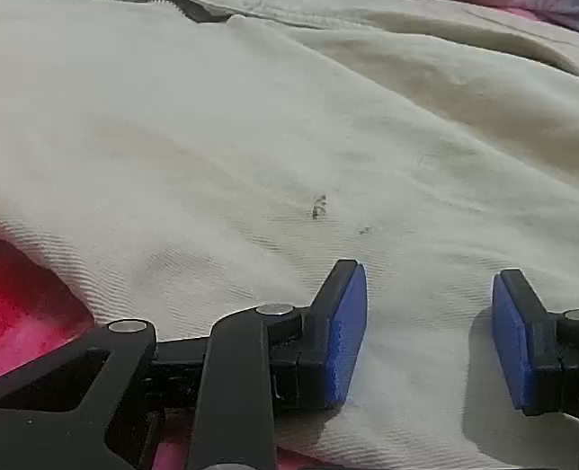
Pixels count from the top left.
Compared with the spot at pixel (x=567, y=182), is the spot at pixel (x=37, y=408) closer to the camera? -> yep
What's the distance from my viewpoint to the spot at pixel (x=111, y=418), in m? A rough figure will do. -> around 0.08 metres
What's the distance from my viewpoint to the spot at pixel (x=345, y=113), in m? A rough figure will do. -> around 0.23 metres
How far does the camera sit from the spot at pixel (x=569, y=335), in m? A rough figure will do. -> around 0.10 metres
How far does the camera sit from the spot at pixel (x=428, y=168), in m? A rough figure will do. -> around 0.20 metres
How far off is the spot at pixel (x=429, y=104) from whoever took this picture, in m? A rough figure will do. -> around 0.25 metres
